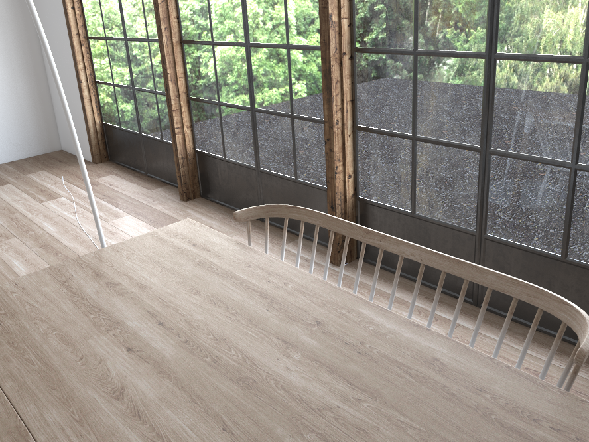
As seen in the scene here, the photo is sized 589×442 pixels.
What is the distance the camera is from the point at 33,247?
4149 mm

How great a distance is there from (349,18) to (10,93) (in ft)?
15.1

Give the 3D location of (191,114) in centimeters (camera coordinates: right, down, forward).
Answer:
(-83, -85, 462)

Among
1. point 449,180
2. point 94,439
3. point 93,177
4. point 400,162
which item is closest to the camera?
point 94,439

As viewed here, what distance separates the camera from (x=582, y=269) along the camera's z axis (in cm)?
259

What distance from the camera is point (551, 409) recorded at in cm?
129

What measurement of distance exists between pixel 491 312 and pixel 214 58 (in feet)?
8.32

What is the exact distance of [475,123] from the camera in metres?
2.76

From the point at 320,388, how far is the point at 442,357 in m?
0.32

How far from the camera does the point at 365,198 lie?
11.3 feet

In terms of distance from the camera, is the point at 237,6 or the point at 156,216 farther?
the point at 156,216

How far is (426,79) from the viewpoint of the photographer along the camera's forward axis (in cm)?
289

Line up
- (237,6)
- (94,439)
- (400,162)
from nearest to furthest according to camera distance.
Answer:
(94,439)
(400,162)
(237,6)

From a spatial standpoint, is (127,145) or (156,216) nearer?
(156,216)

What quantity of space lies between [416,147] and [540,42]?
82cm

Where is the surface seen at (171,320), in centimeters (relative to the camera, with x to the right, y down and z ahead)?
(-36, 29, 170)

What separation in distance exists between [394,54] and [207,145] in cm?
201

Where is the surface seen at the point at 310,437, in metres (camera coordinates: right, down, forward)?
(0.03, 0.45, 1.24)

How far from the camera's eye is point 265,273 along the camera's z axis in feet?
6.38

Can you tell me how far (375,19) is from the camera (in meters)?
3.00

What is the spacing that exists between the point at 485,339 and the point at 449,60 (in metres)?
1.33

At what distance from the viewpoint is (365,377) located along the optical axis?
142 cm

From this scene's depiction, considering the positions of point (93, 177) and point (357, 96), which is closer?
point (357, 96)
